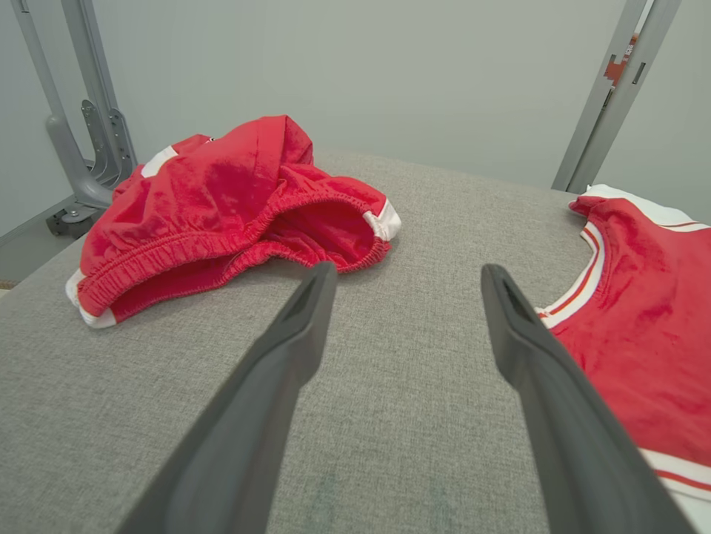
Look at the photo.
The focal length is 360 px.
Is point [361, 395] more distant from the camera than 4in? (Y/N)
Y
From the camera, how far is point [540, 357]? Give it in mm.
72mm
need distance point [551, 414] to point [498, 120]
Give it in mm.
702mm
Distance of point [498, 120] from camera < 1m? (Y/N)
Y
